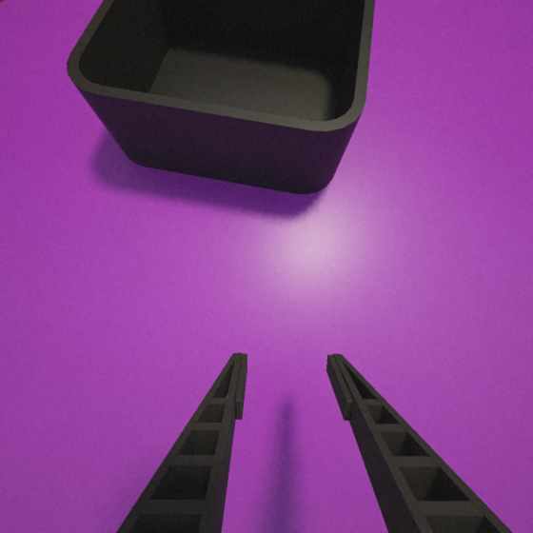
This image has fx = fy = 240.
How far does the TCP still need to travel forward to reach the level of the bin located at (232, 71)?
17.8 cm
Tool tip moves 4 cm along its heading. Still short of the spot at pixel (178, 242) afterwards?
yep
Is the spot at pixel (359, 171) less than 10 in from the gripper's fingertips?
yep
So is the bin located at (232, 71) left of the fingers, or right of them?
left
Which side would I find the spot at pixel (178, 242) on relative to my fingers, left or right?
left
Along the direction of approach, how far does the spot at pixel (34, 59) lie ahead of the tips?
18.5 cm
